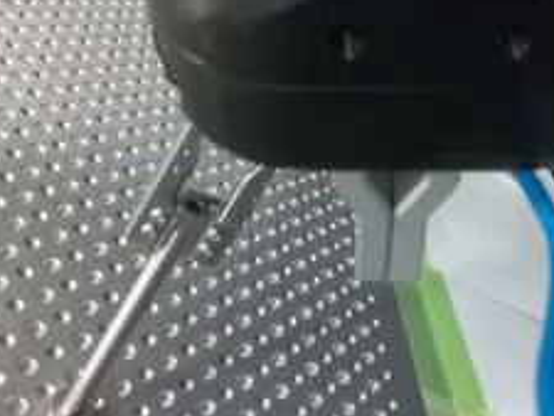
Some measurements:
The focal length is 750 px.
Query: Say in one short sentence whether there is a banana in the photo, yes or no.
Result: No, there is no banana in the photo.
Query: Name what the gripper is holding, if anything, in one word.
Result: Nothing
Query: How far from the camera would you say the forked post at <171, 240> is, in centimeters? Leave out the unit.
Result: 24.3
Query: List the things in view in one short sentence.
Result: A dimpled metal surface, a metal rod with a forked end, grey gripper fingers, a black housing, a green strip, a white surface and a blue cable are in view.
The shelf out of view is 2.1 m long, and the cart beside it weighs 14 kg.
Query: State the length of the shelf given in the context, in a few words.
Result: 2.1 m long
